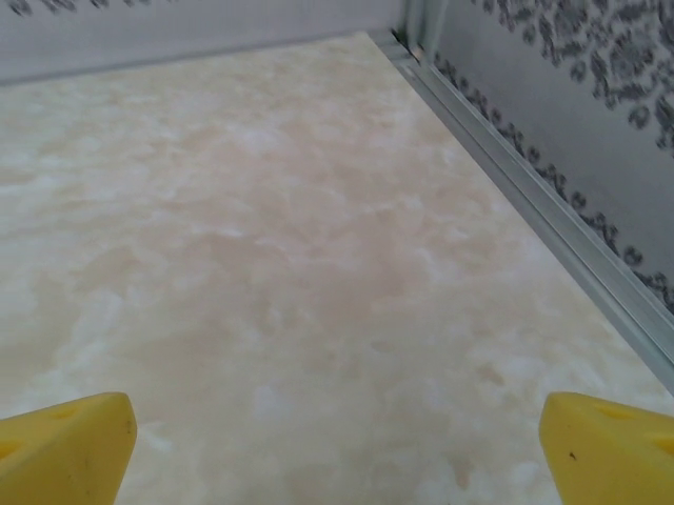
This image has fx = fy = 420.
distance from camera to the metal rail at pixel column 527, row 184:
29.5 cm.
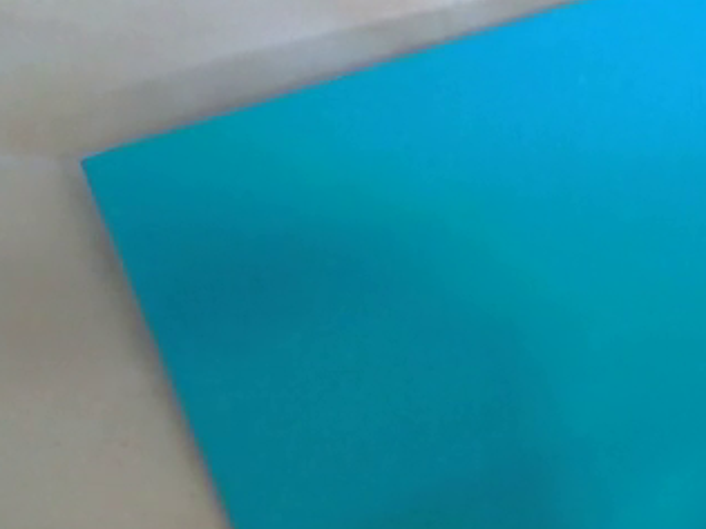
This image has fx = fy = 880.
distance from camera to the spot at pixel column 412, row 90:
8.0 cm.
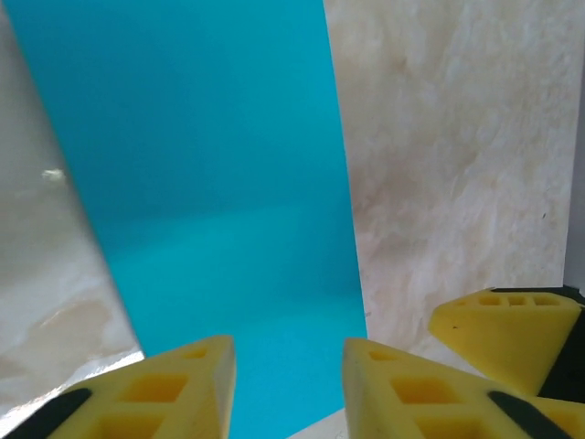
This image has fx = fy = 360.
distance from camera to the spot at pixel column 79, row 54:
10.8 cm.
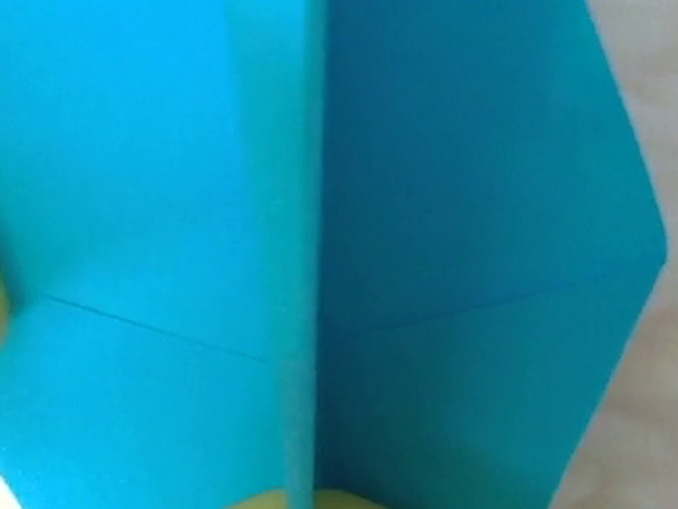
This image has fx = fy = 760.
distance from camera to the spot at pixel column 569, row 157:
8.5 cm.
